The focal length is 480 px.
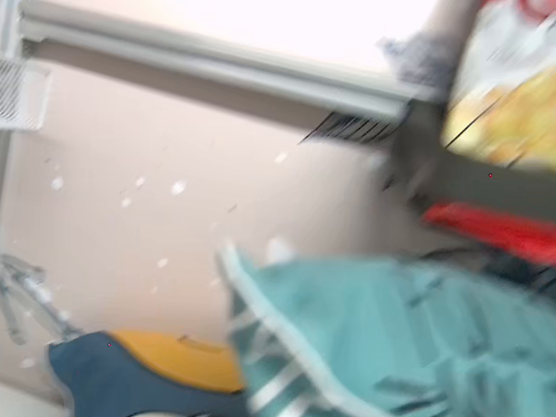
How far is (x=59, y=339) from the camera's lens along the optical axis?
0.555 meters

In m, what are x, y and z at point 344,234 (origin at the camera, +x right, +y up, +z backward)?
(0.063, -0.028, -0.579)

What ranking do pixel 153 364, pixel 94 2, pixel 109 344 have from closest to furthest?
pixel 153 364 → pixel 109 344 → pixel 94 2

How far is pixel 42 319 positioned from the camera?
549 millimetres

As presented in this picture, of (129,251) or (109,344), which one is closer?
(109,344)

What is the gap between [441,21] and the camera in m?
0.554

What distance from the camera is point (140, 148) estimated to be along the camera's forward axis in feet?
1.754

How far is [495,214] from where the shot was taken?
411 millimetres

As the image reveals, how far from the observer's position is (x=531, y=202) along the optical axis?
0.408m

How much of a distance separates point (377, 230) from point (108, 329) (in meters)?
0.327

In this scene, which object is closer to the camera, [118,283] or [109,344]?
[109,344]

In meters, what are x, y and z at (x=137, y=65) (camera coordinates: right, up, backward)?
(-0.155, 0.150, -0.518)

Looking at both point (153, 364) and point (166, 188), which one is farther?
point (166, 188)

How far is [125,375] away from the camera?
0.391 m

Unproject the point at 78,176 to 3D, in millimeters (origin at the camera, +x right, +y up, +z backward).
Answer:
(-233, 37, -530)

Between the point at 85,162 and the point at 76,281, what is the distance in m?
0.141

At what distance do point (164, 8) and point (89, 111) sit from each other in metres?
0.132

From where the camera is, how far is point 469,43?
48.7 centimetres

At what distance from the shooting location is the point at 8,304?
1.773 ft

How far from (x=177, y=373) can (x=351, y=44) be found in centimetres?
35.4

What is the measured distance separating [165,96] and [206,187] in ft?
0.351

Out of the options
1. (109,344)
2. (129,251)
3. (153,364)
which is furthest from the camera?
(129,251)

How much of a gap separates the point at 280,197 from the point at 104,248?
21.1cm
